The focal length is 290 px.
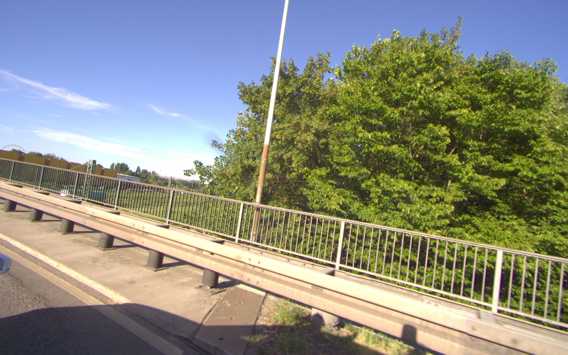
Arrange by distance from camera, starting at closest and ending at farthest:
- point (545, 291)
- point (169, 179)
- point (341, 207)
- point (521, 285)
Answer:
1. point (341, 207)
2. point (545, 291)
3. point (521, 285)
4. point (169, 179)

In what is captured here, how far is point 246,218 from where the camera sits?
7.07m

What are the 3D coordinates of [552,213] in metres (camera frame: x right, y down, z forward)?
(7.70, 0.78, 8.42)

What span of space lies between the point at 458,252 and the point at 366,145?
301 centimetres

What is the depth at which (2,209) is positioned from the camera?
6.97 m

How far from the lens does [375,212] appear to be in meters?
7.81

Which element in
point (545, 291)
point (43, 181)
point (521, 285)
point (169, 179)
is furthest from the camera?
point (169, 179)

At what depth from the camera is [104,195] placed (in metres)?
9.55

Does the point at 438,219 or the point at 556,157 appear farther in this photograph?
the point at 556,157

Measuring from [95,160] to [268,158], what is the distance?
73.9ft

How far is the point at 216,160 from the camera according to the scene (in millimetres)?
13055

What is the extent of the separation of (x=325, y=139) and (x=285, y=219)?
245cm

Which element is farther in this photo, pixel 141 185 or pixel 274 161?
pixel 141 185

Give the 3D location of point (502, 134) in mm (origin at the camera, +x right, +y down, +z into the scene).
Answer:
(6328, -1434, 8500)

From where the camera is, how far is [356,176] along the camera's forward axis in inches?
273

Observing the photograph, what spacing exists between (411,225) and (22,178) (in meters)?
15.2

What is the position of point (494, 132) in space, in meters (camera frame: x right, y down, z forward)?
(6.12, -1.50, 8.54)

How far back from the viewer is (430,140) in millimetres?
6308

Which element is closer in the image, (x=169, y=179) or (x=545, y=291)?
(x=545, y=291)

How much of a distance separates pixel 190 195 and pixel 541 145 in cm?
872

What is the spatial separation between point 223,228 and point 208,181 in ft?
20.3

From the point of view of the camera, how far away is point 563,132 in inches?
322

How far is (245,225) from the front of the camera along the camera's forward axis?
6973mm
